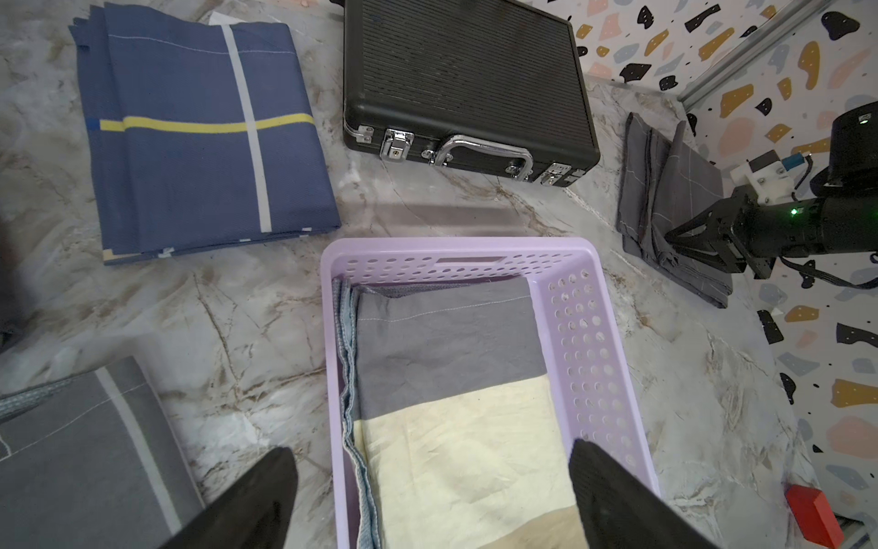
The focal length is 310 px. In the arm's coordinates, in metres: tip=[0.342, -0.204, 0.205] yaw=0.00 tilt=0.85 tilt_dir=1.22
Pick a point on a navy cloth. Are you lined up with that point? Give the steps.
Navy cloth: at (175, 181)
Going straight down, the gripper lands at: (358, 413)
Gap right in the picture ≈ -0.156 m
Gap up in the picture ≈ 0.167 m
Picture right, in the arm's axes = (cos(yaw), sin(yaw)) = (cos(0.00), sin(0.00)) = (1.000, 0.000)
Picture up, in the arm's axes = (-sin(yaw), cos(yaw)) = (0.000, 1.000)
Move = gap right · picture right + gap up · picture up = -0.156 · (1.000, 0.000) + 0.167 · (0.000, 1.000) = (-0.156, 0.167) m
New position = tip + move = (0.342, -0.204) + (-0.156, 0.167) = (0.186, -0.037) m
Distance to move = √((-0.156)² + 0.167²) = 0.229 m
Lined up (within 0.02 m)? 0.229 ≥ 0.02, so no
